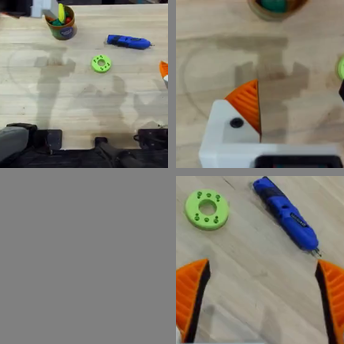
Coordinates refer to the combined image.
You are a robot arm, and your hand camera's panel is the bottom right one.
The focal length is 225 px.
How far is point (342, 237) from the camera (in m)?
0.572
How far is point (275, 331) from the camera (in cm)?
46.3
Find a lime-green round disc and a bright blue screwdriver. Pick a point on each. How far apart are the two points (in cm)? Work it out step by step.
Lime-green round disc: at (207, 210), depth ≈ 48.6 cm
Bright blue screwdriver: at (286, 213), depth ≈ 49.7 cm
Difference in the image plane ≈ 17.3 cm
Depth difference = 49.7 - 48.6 = 1.1 cm
Straight-line distance = sqrt(difference in the image plane^2 + depth difference^2) = sqrt(17.3^2 + 1.1^2) = 17.3 cm
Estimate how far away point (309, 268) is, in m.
0.523
